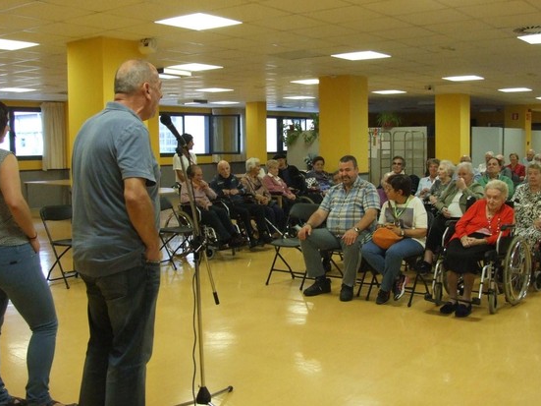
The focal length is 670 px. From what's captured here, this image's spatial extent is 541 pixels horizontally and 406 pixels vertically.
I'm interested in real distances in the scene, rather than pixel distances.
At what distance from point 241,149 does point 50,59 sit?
12014 millimetres

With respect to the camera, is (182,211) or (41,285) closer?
(41,285)

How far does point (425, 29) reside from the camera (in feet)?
23.3

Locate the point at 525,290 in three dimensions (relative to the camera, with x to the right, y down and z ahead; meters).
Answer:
(2.13, 0.73, 5.52)

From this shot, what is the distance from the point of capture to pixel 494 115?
21.0 m

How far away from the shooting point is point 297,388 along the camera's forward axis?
360 cm

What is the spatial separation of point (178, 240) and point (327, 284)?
3.73m

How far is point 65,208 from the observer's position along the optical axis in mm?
6865

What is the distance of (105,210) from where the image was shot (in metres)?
2.41

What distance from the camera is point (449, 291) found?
5219mm

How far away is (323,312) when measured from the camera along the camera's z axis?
5.30 meters

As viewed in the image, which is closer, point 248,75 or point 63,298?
point 63,298

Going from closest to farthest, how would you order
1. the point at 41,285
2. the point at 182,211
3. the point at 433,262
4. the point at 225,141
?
the point at 41,285 → the point at 433,262 → the point at 182,211 → the point at 225,141

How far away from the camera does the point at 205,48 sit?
8.34 meters

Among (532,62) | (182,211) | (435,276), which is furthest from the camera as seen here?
(532,62)

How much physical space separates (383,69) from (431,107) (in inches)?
393

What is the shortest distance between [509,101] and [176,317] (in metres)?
15.2

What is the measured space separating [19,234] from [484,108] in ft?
62.1

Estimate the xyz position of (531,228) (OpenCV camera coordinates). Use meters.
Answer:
(2.34, 0.23, 5.92)

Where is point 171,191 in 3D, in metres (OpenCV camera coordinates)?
(-1.30, -0.15, 8.78)

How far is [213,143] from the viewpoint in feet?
67.0

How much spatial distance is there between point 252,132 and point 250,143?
0.32 m

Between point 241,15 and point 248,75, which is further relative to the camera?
point 248,75
